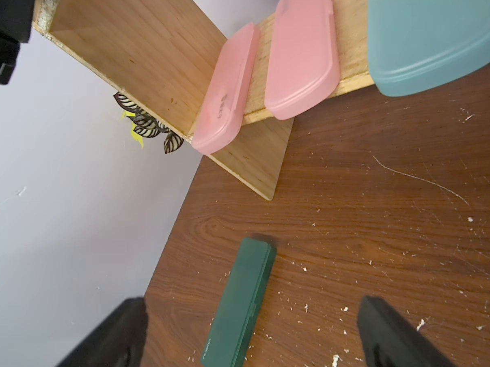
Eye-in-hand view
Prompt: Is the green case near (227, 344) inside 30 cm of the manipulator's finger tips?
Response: No

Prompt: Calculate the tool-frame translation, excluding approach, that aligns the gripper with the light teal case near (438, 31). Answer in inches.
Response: Right by 4.6 in, then up by 3.1 in

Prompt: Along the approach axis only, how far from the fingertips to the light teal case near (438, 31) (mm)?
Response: 119 mm

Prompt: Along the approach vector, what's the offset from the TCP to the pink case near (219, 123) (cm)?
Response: 24.4 cm

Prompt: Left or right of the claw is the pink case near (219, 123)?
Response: Left

